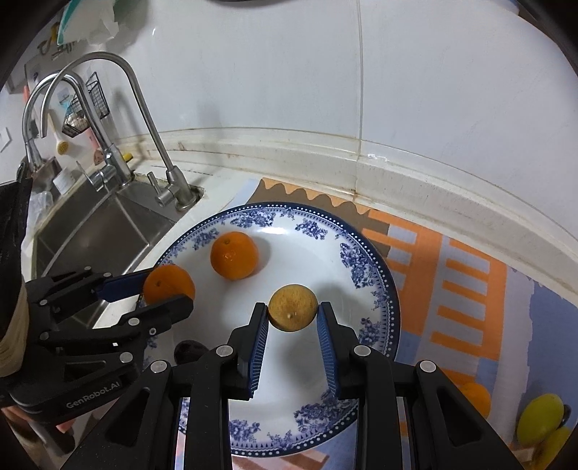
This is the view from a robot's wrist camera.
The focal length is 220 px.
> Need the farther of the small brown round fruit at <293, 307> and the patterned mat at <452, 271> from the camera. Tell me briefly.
I think the patterned mat.
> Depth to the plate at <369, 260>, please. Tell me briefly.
I'd say 16.7 centimeters.
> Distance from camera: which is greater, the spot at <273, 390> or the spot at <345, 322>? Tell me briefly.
The spot at <345, 322>, by depth.
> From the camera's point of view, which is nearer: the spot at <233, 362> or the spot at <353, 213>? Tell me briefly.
The spot at <233, 362> is the nearer one.
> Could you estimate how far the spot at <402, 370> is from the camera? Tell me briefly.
The camera is 6.6 centimeters from the spot at <402, 370>.
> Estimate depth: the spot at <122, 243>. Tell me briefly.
26.6 centimeters.
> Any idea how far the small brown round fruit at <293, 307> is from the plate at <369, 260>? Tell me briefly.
About 8.7 centimeters apart.
